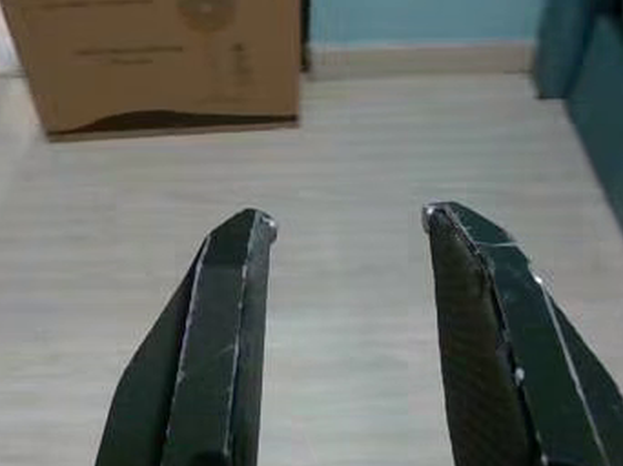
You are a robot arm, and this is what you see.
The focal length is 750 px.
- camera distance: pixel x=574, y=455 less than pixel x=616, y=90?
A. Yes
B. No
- A
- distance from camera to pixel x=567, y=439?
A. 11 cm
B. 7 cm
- B
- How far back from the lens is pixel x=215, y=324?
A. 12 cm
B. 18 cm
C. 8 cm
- C
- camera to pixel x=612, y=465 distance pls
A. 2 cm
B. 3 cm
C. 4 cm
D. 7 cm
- D
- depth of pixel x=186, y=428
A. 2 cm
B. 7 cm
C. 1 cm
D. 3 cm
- B
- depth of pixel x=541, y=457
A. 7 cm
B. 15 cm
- A
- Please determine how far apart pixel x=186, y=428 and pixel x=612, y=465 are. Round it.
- 4 cm
